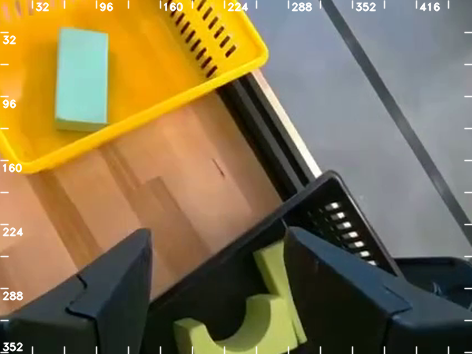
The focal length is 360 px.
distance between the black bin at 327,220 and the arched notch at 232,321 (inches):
3.4
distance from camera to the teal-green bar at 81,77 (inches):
8.3
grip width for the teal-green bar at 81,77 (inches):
1.2
